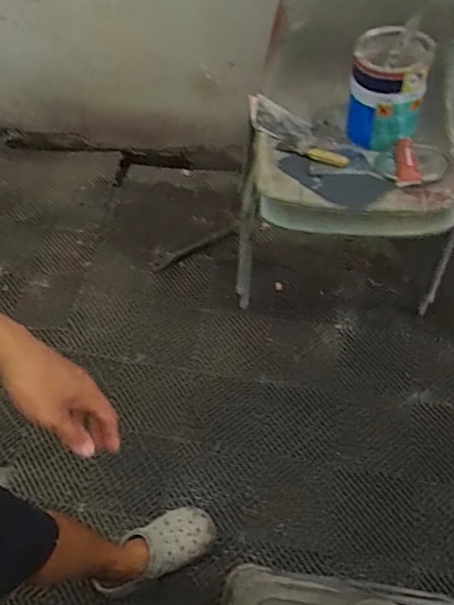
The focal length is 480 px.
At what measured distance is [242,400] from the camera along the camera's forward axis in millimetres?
1328

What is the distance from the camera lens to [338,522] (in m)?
1.159

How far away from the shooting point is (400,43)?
108.1 cm

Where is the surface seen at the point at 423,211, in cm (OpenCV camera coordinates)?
(40.8, -18.8, 100.4)

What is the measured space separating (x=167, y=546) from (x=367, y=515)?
0.480 meters

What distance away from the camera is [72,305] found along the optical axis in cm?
149.3

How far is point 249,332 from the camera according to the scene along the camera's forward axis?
1.431 metres

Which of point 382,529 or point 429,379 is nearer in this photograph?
point 382,529

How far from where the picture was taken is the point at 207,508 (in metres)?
1.179

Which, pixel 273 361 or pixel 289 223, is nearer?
pixel 289 223

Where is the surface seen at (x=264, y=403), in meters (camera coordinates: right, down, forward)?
(0.103, 0.276, 1.325)

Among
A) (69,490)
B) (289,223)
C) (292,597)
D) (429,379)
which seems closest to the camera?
(292,597)

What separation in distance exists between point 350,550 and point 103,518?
0.588 metres

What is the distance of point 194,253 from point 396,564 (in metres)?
1.013

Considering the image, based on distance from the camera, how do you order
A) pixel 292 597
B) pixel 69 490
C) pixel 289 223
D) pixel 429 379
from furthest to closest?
pixel 429 379, pixel 69 490, pixel 289 223, pixel 292 597

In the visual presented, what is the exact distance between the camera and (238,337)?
142.7 cm

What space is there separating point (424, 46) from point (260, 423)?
0.972 m

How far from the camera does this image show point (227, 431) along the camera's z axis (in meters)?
1.280

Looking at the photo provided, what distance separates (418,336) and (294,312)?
0.363 meters

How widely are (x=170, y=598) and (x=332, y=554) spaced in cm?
38.1

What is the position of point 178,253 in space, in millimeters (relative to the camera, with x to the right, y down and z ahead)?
(-159, -159, 1578)

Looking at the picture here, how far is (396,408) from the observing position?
131.1cm

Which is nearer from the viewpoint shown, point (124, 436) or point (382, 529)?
point (382, 529)
